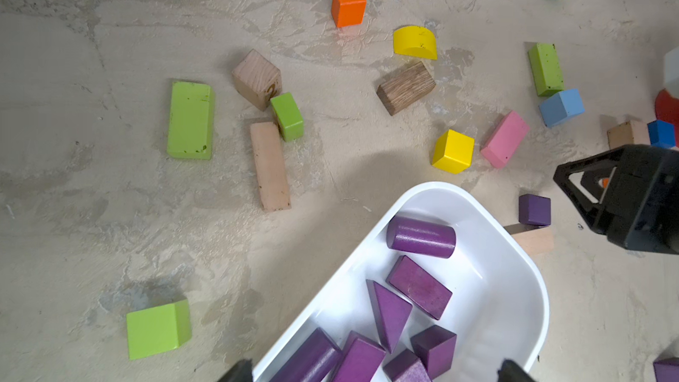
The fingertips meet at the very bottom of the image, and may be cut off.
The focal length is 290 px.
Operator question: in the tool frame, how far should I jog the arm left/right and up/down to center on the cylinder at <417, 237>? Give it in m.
It's 0.036 metres right and 0.046 metres down in the gripper's frame.
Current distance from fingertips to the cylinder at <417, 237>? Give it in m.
0.165 metres in a straight line.
